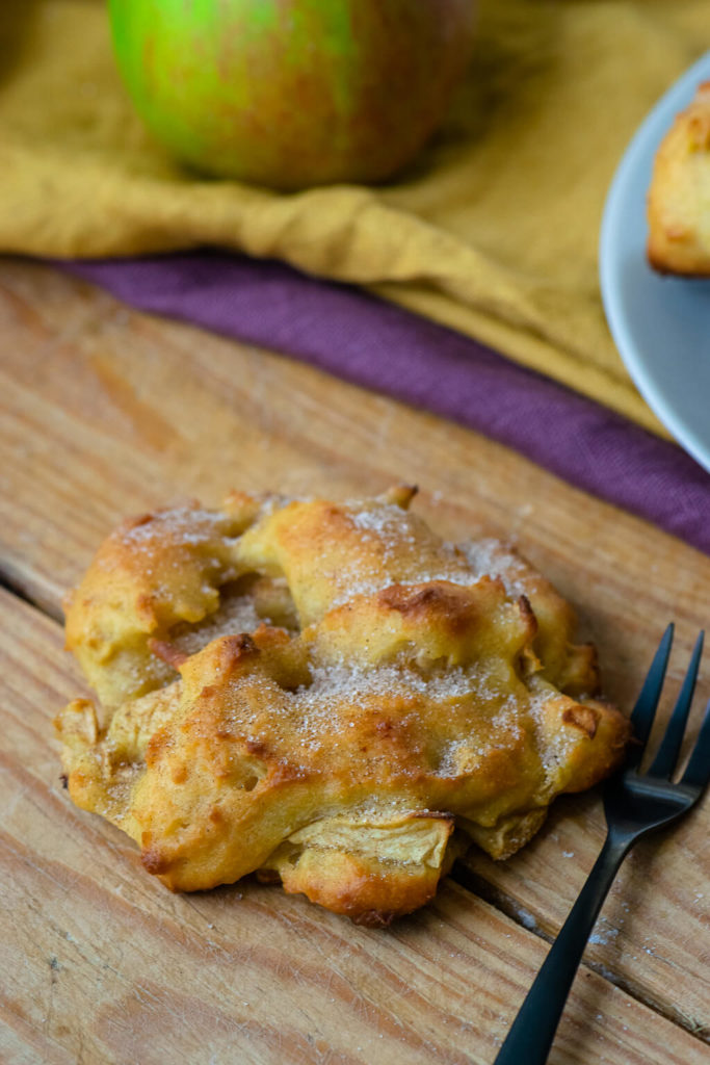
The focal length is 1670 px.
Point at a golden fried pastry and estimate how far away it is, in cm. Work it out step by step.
Location: (324, 698)
Opposite edges: (86, 672), (623, 727)
Apparent size = sqrt((623 - 86)^2 + (727 - 672)^2) = 540 px
Physical size: about 9.4 cm
Distance = focal length * physical size / apparent size = 1670 * 9.4 / 540 = 29.1 cm
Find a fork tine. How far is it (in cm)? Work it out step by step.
Location: (650, 699)
Opposite edges: (630, 765), (671, 622)
Apparent size = sqrt((671 - 630)^2 + (765 - 622)^2) = 149 px
Physical size: about 2.7 cm
Distance = focal length * physical size / apparent size = 1670 * 2.7 / 149 = 30.3 cm
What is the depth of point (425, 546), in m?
0.310
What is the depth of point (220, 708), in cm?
28.2
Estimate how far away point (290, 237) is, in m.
0.393
